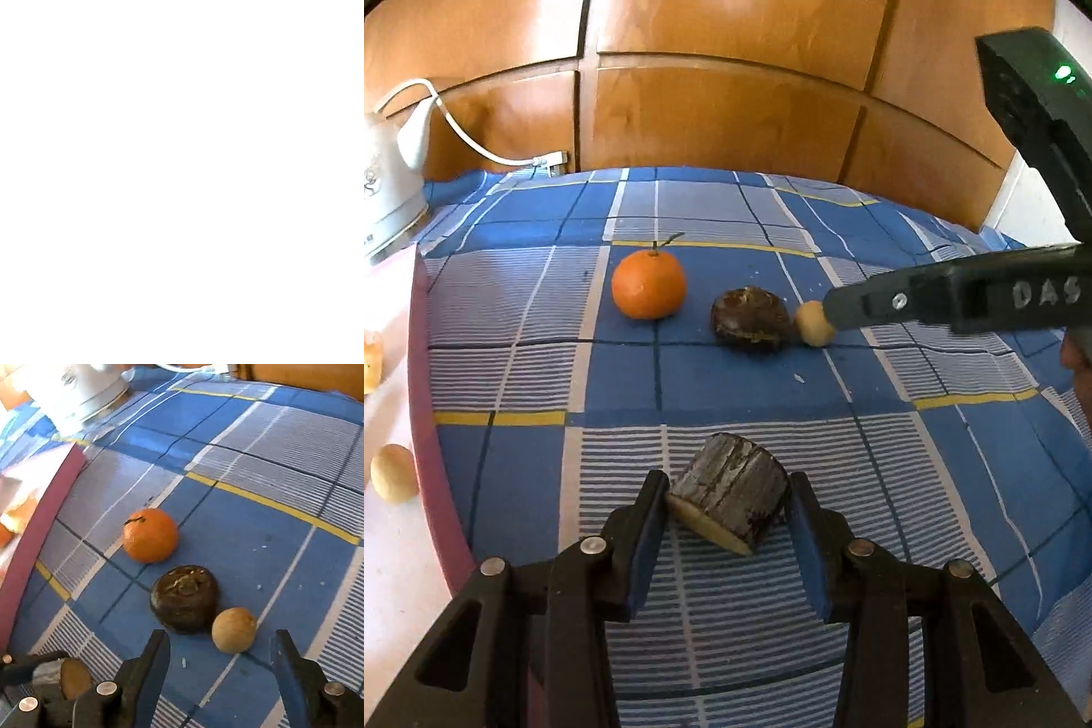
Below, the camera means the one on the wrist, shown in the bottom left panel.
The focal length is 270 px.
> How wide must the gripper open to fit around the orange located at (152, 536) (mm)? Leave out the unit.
42
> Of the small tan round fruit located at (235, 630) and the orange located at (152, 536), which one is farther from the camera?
orange
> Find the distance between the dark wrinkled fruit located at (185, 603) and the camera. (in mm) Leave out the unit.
161
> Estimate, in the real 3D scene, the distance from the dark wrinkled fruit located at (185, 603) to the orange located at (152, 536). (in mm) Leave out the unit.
55
